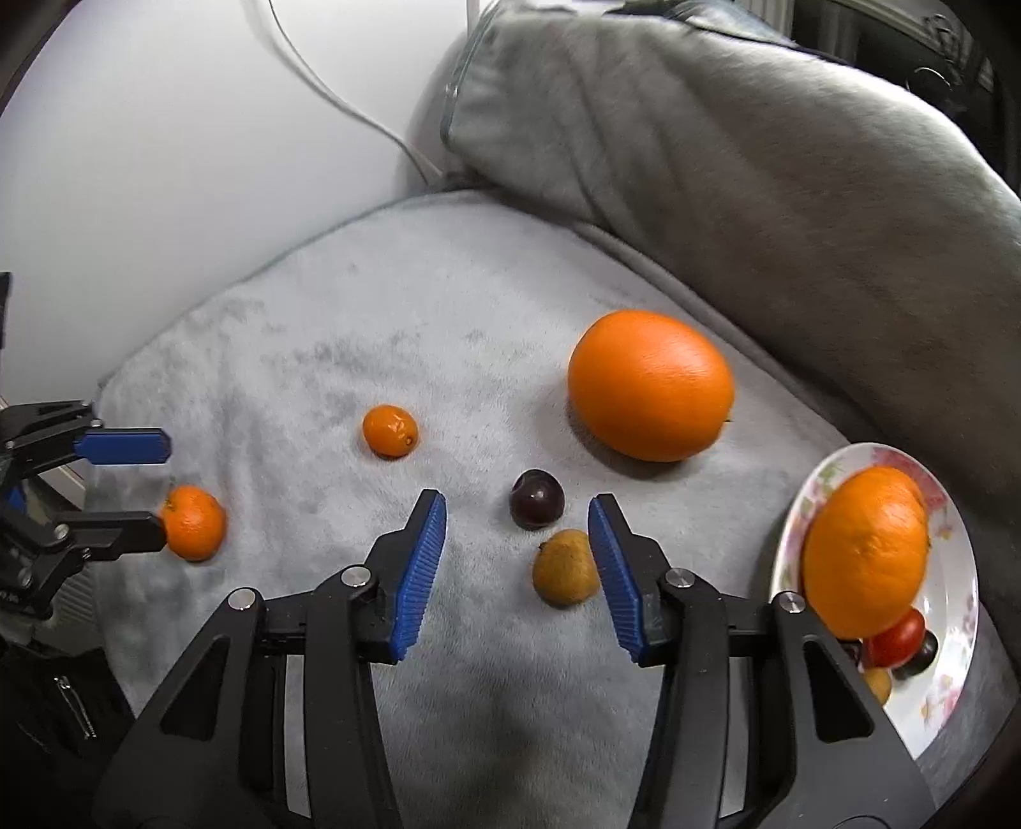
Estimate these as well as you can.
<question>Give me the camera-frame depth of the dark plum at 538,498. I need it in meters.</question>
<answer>Somewhere near 0.152 meters.</answer>
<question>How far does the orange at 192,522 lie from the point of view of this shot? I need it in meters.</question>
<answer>The depth is 0.129 meters.</answer>
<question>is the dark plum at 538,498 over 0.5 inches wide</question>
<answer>Yes.</answer>
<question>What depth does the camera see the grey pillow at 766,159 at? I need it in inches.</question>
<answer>It's about 5.7 inches away.</answer>
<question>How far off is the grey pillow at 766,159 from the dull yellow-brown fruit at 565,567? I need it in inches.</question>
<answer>Looks like 8.6 inches.</answer>
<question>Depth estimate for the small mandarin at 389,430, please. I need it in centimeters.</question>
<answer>Somewhere near 17.5 centimeters.</answer>
